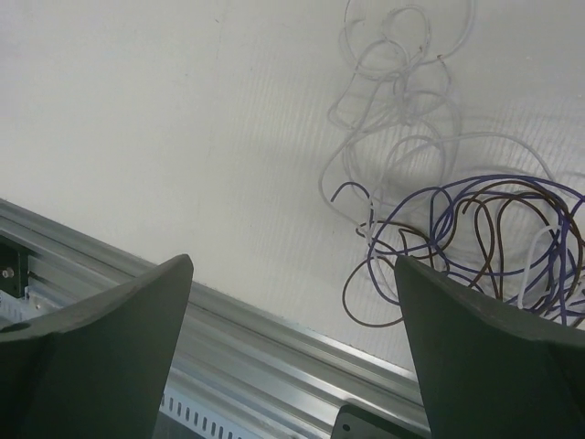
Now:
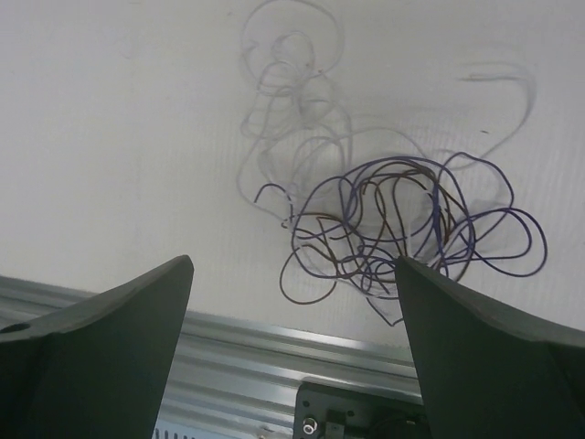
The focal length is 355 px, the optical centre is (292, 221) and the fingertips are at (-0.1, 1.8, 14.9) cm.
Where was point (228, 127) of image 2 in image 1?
[314, 110]
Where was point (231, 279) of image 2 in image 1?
[289, 277]
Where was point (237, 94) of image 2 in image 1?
[330, 73]
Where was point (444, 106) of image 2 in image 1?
out of view
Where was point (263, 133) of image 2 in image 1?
[354, 122]
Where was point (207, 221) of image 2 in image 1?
[274, 211]
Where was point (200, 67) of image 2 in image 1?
[294, 37]
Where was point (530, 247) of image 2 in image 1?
out of view
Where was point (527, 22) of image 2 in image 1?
out of view
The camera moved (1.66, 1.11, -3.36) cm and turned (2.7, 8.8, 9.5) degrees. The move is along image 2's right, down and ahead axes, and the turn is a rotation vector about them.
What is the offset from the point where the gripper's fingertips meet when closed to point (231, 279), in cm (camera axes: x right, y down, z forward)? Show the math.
In image 1: (289, 277)
Lens distortion: small
With the camera's turn undone = (289, 277) rotated by (-2.7, -8.8, -9.5) degrees = (245, 299)
Shift in y = 299 − 279 = 20 px
Pixels from centre = 299 − 221 = 78 px
Depth = (focal length × move down − pixels from centre × move ahead) ÷ shift = (355 × 1.11 − 78 × (-3.36)) ÷ 20 = (394.05 − (-262.08)) ÷ 20 = 656.13 ÷ 20 = 32.8 cm
Right of the camera = (x − centre x) × depth ÷ focal length = (231 − 292) × 32.8 ÷ 355 = -5.6 cm
Down from the camera = (y − centre y) × depth ÷ focal length = (279 − 221) × 32.8 ÷ 355 = 5.4 cm
From the fingertips = (right, down, depth) − fingertips = (-5.6, 5.4, 32.8) − (-0.1, 1.8, 14.9) = (-5.5, 3.6, 17.9) cm
Between the fingers? no
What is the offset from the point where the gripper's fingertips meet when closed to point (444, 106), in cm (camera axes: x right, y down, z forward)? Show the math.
In image 1: out of view, so can't triangulate
Depth ≈ 26.0 cm
Right of the camera ≈ 11.3 cm
Down from the camera ≈ -8.5 cm
From the fingertips = (right, down, depth) − fingertips = (11.3, -8.5, 26.0) − (-0.1, 1.8, 14.9) = (11.4, -10.3, 11.1) cm
Between the fingers? no
